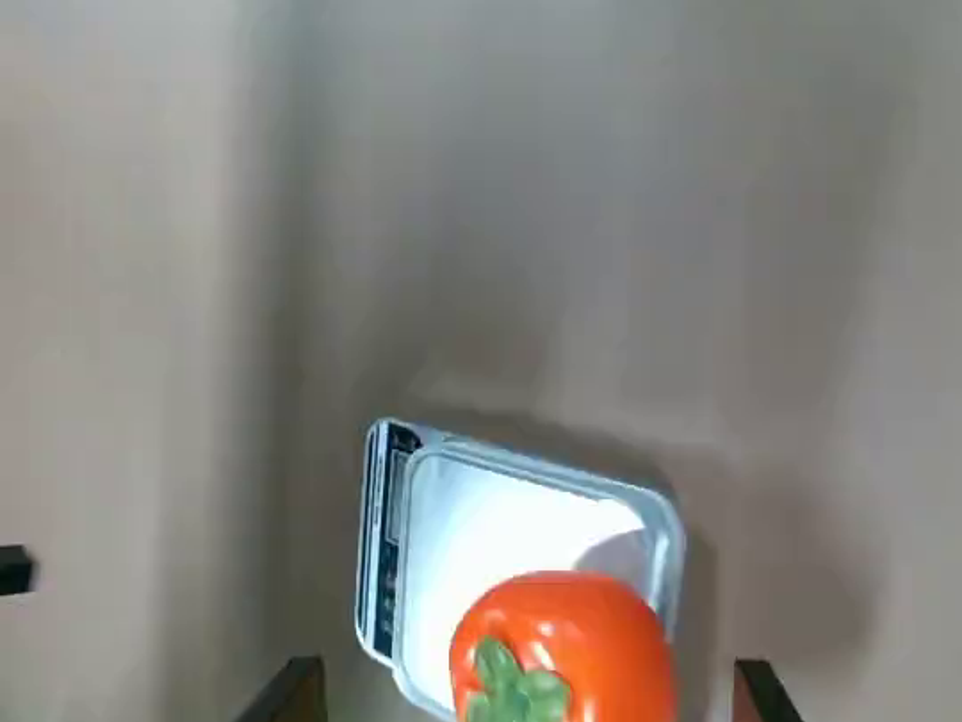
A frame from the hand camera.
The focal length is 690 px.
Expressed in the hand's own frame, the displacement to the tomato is 5 mm to the right, 39 mm down and 64 mm forward.
